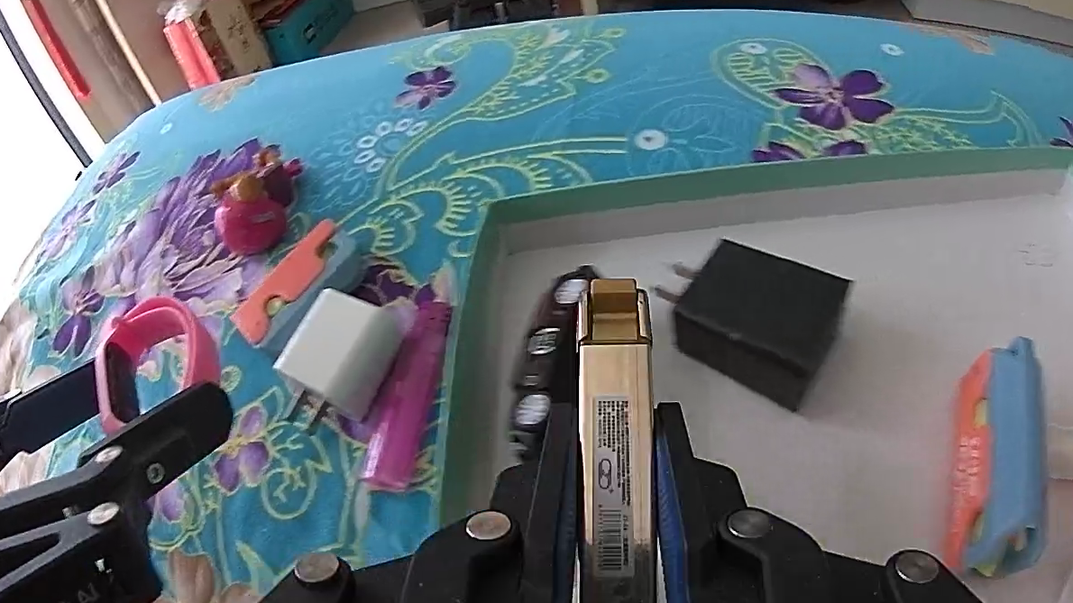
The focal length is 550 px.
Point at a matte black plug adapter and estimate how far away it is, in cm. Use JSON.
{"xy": [759, 321], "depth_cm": 17.0}
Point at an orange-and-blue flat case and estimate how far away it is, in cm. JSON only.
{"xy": [998, 461], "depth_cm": 11.9}
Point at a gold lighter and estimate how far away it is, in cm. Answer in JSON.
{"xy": [615, 443], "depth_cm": 10.6}
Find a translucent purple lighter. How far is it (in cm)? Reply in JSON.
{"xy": [408, 406], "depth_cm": 19.7}
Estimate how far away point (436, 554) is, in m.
0.07
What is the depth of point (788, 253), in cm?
22.0
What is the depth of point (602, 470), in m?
0.10
